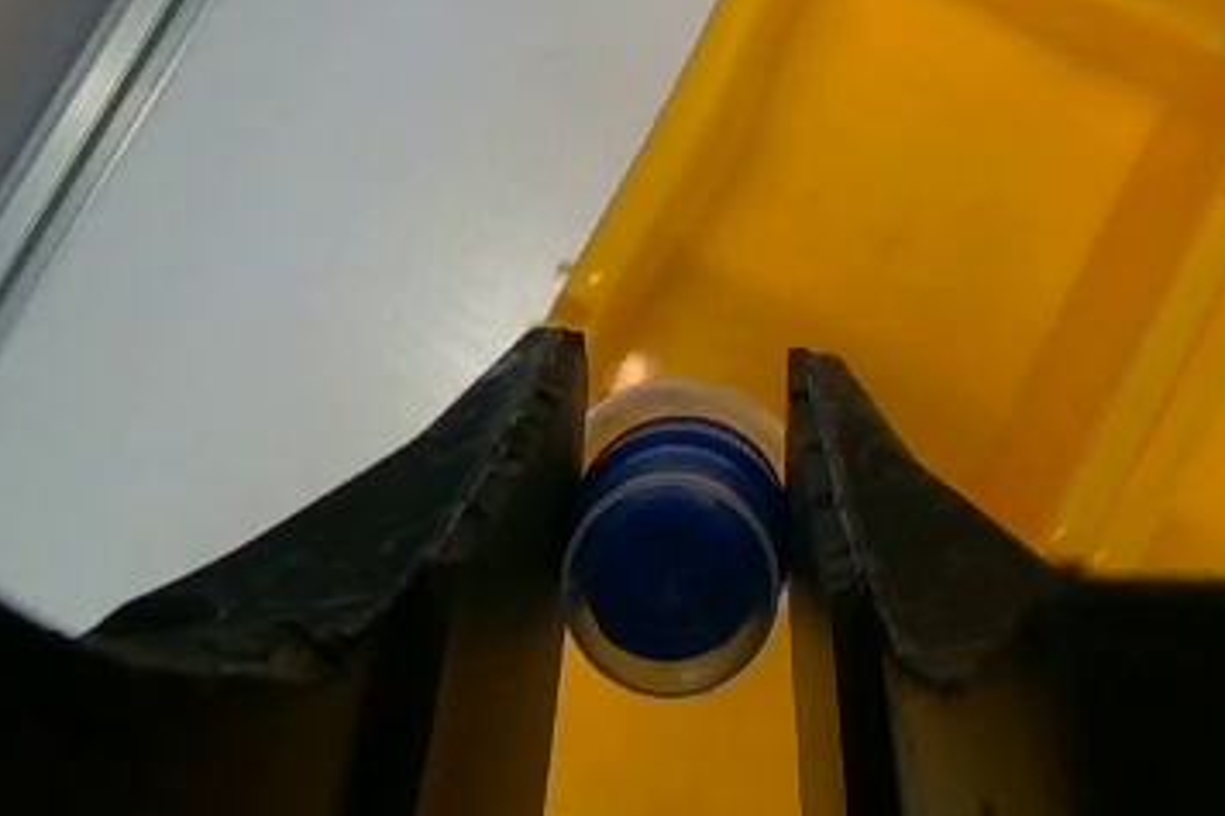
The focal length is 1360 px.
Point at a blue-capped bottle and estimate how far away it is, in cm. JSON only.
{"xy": [679, 545], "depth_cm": 10.7}
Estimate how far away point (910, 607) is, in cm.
7.7
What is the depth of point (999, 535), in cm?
9.2
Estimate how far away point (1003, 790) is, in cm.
4.4
